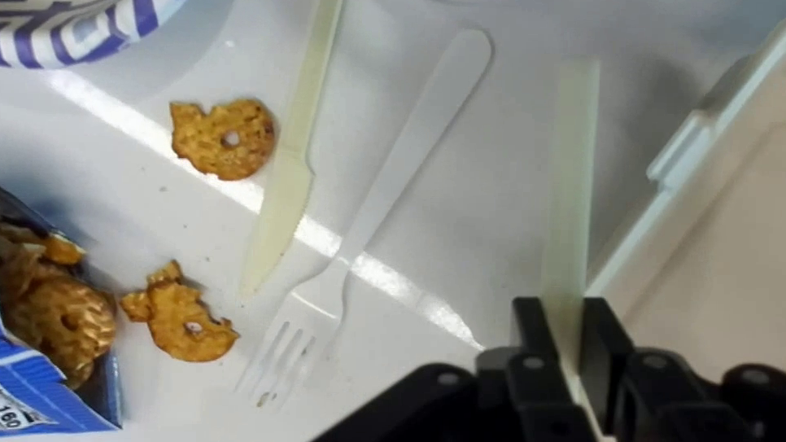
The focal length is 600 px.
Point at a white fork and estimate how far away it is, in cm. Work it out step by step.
Location: (300, 333)
Edge pixels: (258, 405), (477, 30)
Size in pixels = √((477 − 258)² + (405 − 30)²) = 434 px
Actual size ≈ 19.1 cm
Distance = focal length × actual size ÷ size in pixels = 600 × 19.1 ÷ 434 = 26.4 cm
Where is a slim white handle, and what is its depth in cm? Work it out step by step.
Location: (460, 71)
Edge pixels: (343, 261), (482, 31)
Size in pixels = √((482 − 343)² + (261 − 31)²) = 269 px
Actual size ≈ 11.0 cm
Distance = focal length × actual size ÷ size in pixels = 600 × 11.0 ÷ 269 = 24.5 cm
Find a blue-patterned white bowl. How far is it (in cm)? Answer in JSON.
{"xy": [25, 28], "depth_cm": 20.2}
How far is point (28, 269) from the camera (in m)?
0.23
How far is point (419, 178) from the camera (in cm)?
25.2
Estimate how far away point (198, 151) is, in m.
0.24
